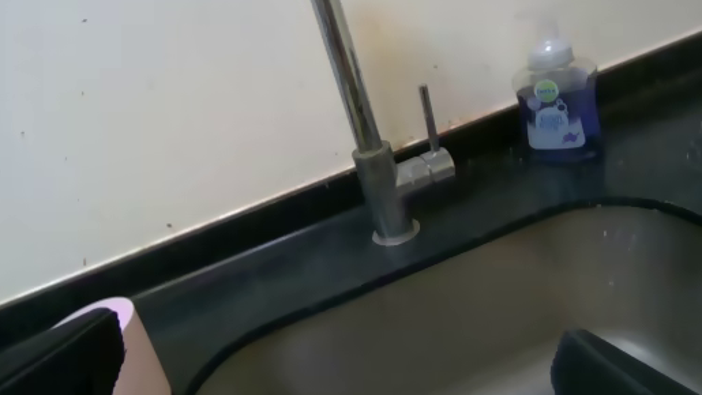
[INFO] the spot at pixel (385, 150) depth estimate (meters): 0.414
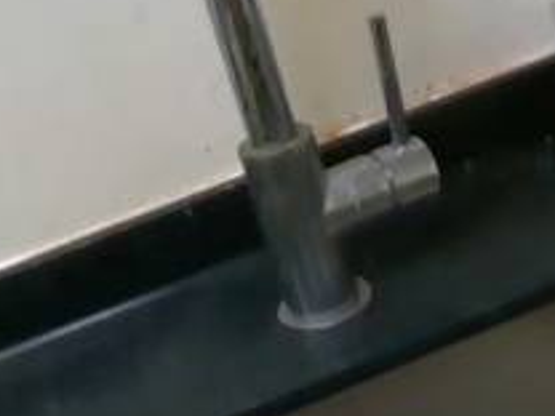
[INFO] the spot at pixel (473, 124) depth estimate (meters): 0.555
